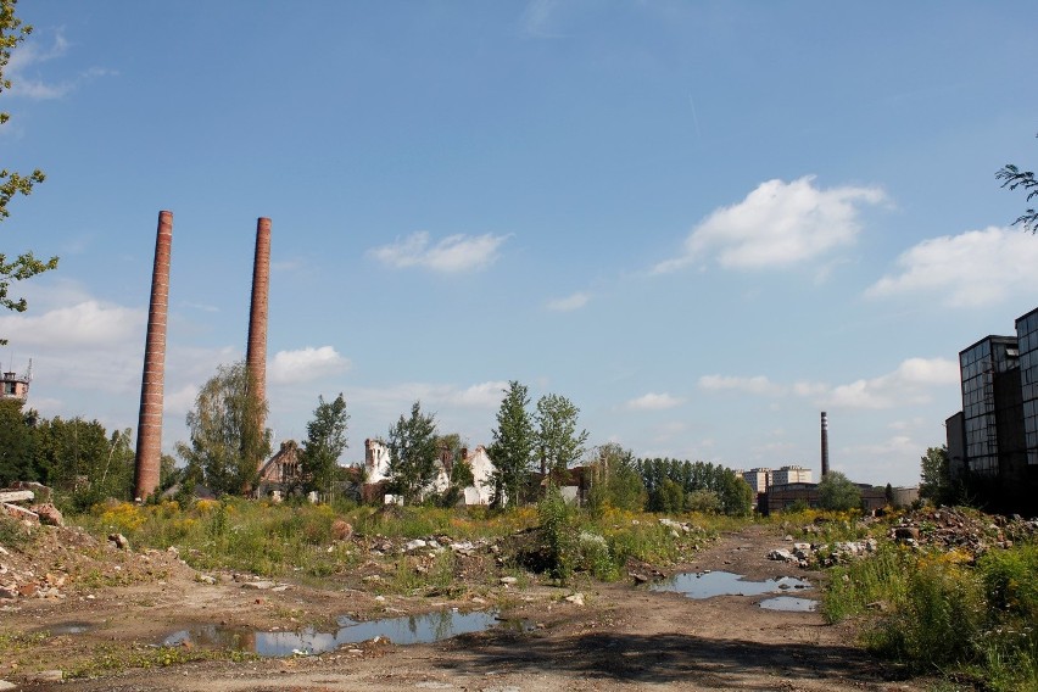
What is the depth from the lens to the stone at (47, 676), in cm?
732.0
